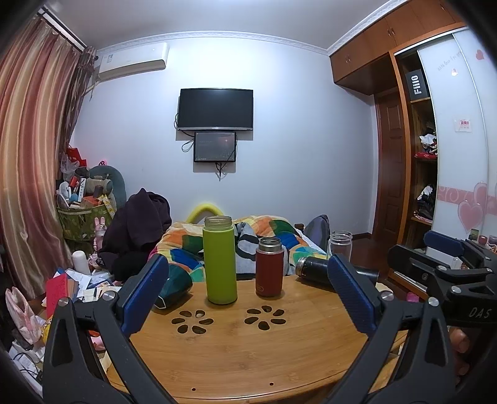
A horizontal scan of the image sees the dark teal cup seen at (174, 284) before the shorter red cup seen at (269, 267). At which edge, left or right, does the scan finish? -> right
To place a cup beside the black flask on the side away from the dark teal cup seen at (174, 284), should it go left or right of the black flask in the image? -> right
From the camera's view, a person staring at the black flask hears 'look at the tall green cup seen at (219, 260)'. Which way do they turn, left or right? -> left
